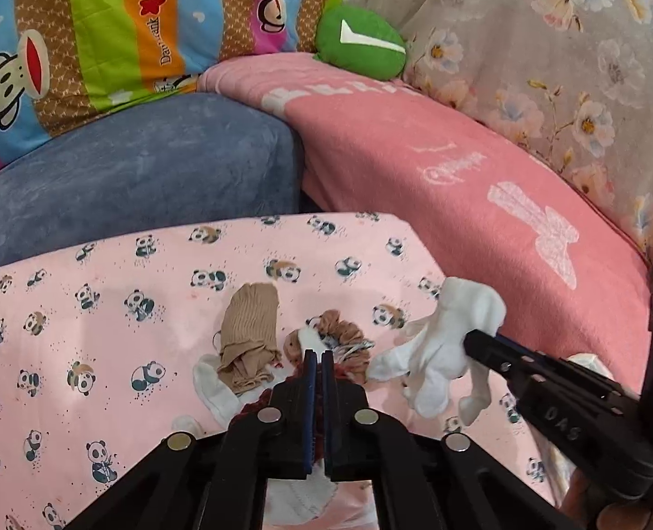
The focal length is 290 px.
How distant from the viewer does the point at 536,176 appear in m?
0.62

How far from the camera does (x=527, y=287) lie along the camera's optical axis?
0.35 m

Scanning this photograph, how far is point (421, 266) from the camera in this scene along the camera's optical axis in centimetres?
34.5

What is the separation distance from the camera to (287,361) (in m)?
0.22

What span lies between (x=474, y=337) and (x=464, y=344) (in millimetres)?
10

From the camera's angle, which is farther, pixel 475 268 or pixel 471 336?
pixel 475 268

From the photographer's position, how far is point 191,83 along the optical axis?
66.6cm

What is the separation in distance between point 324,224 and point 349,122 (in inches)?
10.51

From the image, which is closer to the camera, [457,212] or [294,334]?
[294,334]

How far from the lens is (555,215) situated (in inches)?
19.17

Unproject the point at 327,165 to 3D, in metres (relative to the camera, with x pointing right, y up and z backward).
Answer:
(0.002, 0.196, -0.553)

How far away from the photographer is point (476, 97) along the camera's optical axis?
31.97 inches

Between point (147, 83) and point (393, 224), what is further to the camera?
point (147, 83)

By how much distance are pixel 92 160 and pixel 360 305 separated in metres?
0.53

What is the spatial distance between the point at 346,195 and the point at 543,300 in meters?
0.39

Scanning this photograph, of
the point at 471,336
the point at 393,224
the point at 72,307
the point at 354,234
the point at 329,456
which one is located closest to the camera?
the point at 329,456

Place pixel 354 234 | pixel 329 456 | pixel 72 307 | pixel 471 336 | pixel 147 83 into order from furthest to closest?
1. pixel 147 83
2. pixel 354 234
3. pixel 72 307
4. pixel 471 336
5. pixel 329 456

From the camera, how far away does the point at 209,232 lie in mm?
310

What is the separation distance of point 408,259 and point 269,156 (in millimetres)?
376

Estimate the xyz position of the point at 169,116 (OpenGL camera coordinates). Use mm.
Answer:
(-362, 355, -548)

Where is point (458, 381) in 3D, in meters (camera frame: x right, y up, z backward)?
(0.129, -0.111, -0.247)

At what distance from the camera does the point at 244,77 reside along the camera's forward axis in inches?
24.75

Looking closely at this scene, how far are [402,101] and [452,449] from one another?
84.3cm
